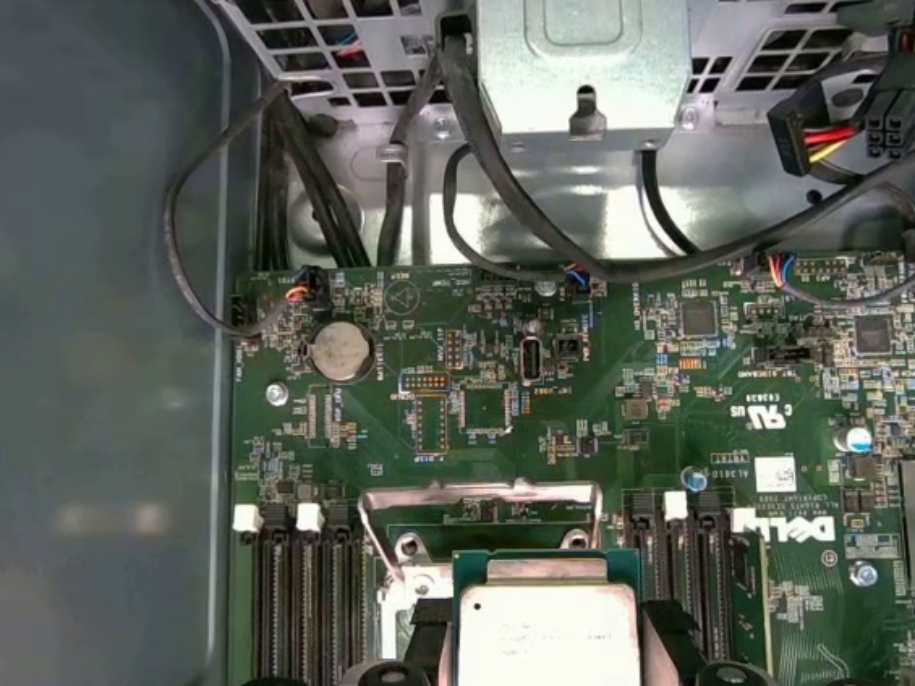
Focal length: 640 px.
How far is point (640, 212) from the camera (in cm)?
23.7
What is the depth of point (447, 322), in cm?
22.3
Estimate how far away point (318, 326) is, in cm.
22.4
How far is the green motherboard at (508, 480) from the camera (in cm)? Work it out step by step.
Actual size ≈ 22.4 cm
Endpoints: (235, 480), (902, 480)
Size in pixels = 902 − 235 = 667 px
Depth = focal length × actual size ÷ size in pixels = 640 × 22.4 ÷ 667 = 21.5 cm
